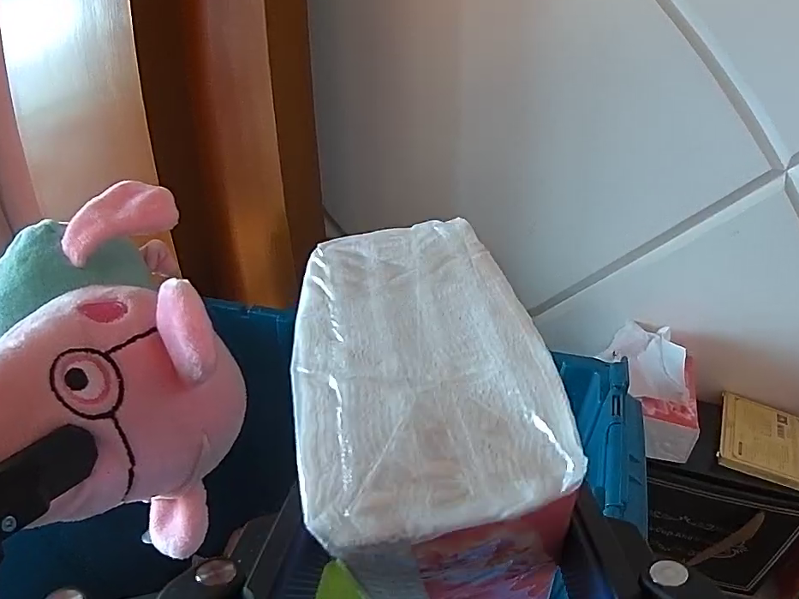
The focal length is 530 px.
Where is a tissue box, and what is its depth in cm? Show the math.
Pixel: (440, 463)
Edges: (298, 470), (574, 420)
Size in pixels = sqrt((574 - 298)^2 + (470 - 420)^2) = 280 px
Physical size ≈ 5.0 cm
Distance = focal length * physical size / size in pixels = 530 * 5.0 / 280 = 9.5 cm
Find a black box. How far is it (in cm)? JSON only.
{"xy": [702, 501], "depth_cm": 44.0}
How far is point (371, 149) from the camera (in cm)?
53.2
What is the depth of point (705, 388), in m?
0.52
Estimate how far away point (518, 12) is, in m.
0.40
